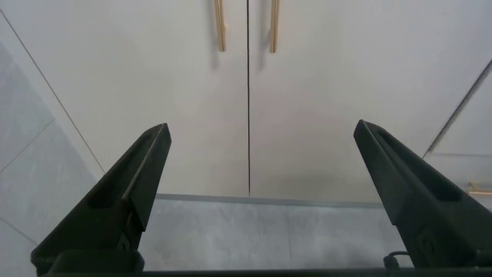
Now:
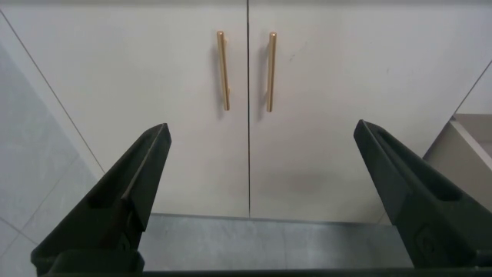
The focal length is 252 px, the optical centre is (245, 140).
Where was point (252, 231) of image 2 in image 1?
[252, 215]
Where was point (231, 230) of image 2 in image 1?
[230, 214]
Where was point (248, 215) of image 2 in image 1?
[248, 195]
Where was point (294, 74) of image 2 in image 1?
[301, 2]
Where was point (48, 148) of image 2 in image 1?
[15, 107]
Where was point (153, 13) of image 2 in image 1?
out of view
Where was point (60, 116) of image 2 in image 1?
[29, 69]
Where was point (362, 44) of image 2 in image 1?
out of view
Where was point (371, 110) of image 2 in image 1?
[393, 53]
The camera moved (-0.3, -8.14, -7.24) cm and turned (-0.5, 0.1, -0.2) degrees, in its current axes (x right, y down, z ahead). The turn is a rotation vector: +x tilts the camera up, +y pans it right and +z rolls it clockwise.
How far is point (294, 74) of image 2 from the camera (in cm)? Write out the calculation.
Match in image 1: (301, 2)
Lens distortion: small
Corrected for the turn = (301, 2) rotated by (0.5, -0.1, 0.2) degrees = (301, -1)
Disparity in y = -1 - 74 = -75 px
Pixels from centre = -1 - 140 = -141 px
Depth = (focal length * move down - pixels from centre * move ahead) / disparity = (252 * (-8.14) - (-141) * (-7.24)) / (-75) = (-2051.28 - 1020.84) / (-75) = -3072.12 / (-75) = 41.0 cm
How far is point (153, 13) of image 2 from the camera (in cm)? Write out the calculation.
Match in image 1: out of view, so can't triangulate
Depth: about 35.5 cm
